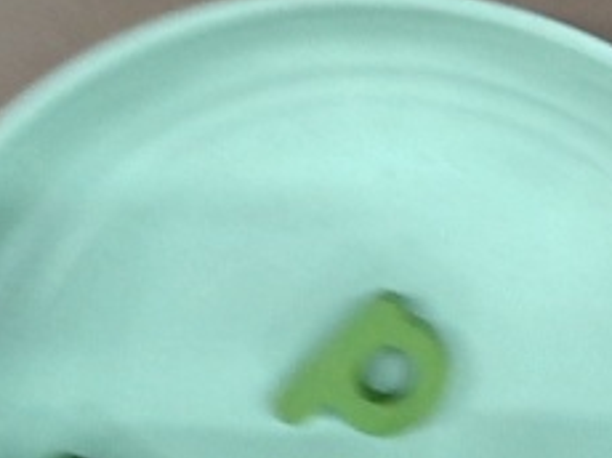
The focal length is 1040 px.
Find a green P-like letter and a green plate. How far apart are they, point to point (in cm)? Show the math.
Green P-like letter: at (379, 371), depth ≈ 19.9 cm
Green plate: at (107, 291), depth ≈ 20.4 cm
Difference across the image ≈ 5.6 cm
Depth difference = 20.4 - 19.9 = 0.5 cm
Distance = √(difference across the image² + depth difference²) = √(5.6² + 0.5²) = 5.6 cm
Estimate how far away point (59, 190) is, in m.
0.194
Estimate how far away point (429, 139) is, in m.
0.194
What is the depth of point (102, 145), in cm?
19.2
